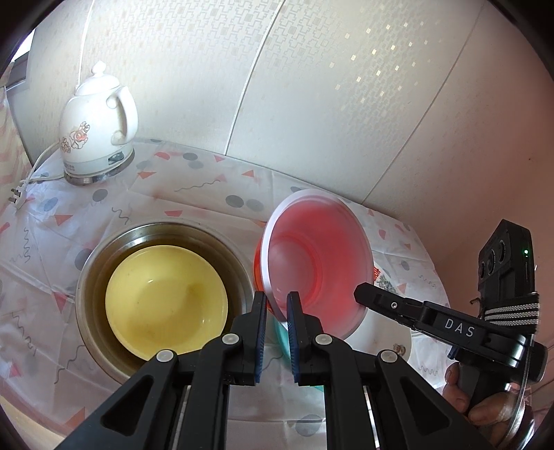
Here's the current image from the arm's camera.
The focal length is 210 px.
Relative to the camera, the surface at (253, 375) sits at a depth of 6.5 centimeters.
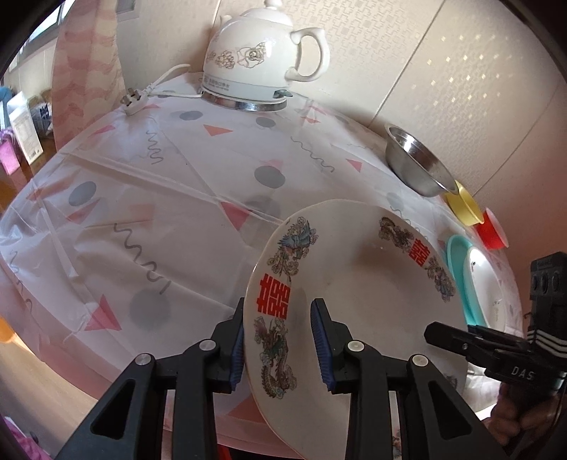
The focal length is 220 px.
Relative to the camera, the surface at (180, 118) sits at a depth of 21.9 centimeters.
